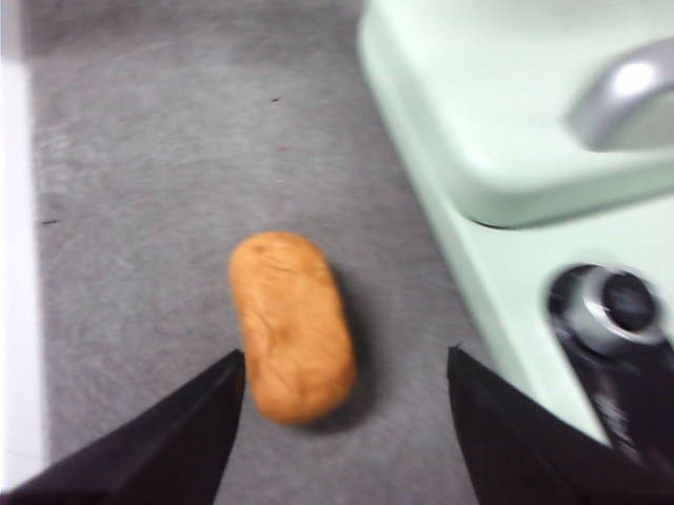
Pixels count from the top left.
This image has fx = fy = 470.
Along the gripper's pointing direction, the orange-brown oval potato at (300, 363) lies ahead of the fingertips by 6.5 centimetres.
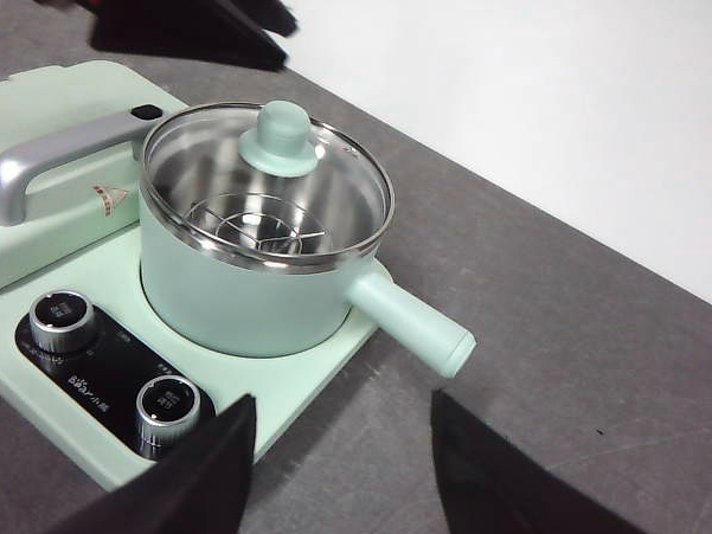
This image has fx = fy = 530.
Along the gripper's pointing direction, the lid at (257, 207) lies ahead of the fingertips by 27.5 centimetres.
